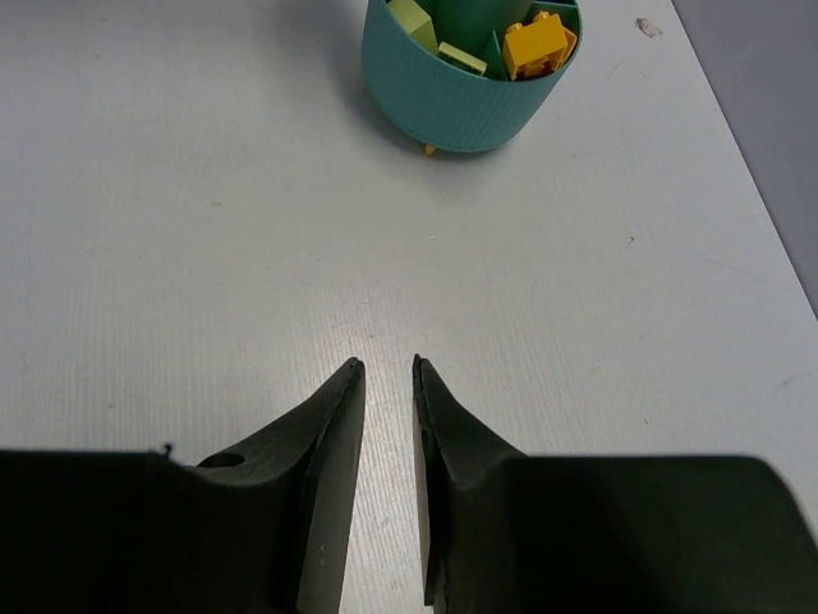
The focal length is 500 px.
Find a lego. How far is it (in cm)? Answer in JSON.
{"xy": [529, 45], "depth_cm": 28.6}
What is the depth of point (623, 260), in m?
0.412
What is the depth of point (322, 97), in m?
0.391
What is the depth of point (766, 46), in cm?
46.6
